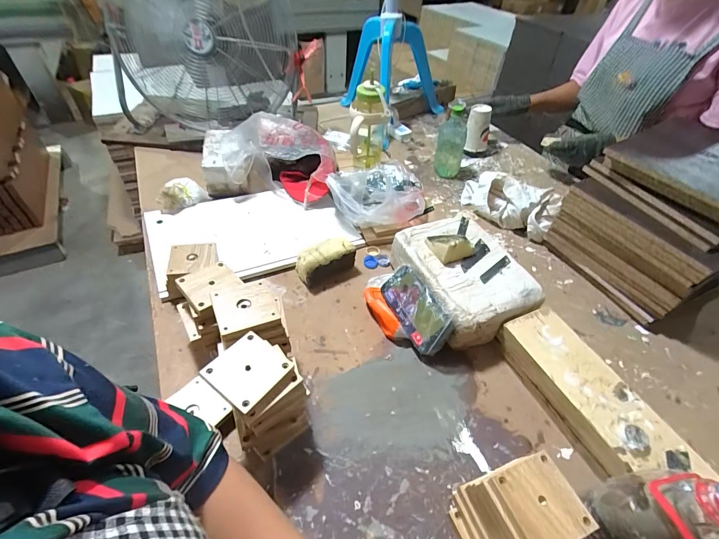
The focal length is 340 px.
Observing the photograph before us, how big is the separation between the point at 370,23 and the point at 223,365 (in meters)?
1.13

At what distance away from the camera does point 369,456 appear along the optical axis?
0.52m

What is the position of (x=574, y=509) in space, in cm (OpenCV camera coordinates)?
(23.6, 26.4, 37.2)

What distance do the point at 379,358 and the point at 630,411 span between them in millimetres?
398

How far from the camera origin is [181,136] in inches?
42.56

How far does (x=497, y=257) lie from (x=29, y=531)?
0.71 m

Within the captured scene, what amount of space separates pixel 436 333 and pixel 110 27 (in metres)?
1.21

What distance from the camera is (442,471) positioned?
511 millimetres

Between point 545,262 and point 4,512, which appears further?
point 545,262

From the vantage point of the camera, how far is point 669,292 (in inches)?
25.35

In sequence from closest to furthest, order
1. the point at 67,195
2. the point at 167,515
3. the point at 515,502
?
the point at 167,515
the point at 515,502
the point at 67,195

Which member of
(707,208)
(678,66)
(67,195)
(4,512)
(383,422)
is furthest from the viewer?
(67,195)

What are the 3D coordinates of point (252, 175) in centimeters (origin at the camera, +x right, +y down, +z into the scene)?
(-32.3, -28.4, 102.1)

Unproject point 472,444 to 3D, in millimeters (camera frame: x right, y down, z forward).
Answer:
(183, 282, 547)

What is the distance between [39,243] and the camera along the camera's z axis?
1.72 m

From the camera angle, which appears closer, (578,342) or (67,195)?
(578,342)

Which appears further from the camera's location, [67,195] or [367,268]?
[67,195]

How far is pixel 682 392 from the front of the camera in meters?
0.62

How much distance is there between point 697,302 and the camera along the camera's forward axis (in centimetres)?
75.2

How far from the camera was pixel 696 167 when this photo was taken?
639 millimetres

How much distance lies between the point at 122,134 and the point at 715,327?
1.67 metres

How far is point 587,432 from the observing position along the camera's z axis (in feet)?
1.68

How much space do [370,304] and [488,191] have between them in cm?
48.1
